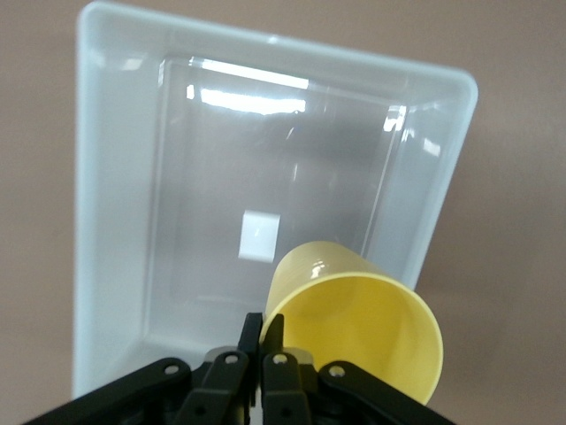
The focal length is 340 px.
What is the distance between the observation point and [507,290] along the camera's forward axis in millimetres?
341

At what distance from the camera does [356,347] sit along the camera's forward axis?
21.1 cm

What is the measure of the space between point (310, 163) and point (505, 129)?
175mm

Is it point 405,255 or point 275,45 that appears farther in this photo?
point 405,255

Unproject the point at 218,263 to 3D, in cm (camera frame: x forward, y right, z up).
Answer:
(34.8, -6.8, -4.8)

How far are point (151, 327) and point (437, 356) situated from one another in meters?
0.31

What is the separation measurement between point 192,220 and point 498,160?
0.958 ft

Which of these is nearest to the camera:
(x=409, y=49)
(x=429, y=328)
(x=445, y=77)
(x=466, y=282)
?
(x=429, y=328)

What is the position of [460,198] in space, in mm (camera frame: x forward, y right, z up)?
(320, 164, 16)

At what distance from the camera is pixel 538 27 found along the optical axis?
280 millimetres

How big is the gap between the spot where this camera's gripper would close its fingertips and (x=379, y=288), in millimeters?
80

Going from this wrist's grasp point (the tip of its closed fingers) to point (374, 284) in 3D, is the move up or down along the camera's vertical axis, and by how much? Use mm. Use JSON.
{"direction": "up", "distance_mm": 21}

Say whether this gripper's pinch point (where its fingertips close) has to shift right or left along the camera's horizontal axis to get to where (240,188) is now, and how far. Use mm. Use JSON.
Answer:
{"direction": "left", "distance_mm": 33}

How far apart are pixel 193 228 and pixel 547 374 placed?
0.40 m

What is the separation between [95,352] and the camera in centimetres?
29.0

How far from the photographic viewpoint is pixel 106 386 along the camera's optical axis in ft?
0.33

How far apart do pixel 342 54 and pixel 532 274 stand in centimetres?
29.3

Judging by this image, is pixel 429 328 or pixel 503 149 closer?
pixel 429 328

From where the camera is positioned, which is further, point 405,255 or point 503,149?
point 503,149

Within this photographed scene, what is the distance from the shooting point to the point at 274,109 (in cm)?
30.6

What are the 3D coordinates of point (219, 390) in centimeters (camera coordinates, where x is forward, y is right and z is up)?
(9.4, -1.8, -4.8)

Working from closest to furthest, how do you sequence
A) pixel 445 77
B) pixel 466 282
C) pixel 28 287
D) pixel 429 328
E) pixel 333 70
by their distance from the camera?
pixel 429 328, pixel 445 77, pixel 333 70, pixel 466 282, pixel 28 287

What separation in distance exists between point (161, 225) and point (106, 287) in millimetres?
78

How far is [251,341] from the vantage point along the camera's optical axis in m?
0.13

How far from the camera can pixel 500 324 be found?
0.35 metres

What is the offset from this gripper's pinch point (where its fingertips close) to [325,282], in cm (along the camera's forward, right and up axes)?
(6.5, 3.7, 1.8)

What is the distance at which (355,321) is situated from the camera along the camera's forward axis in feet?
0.72
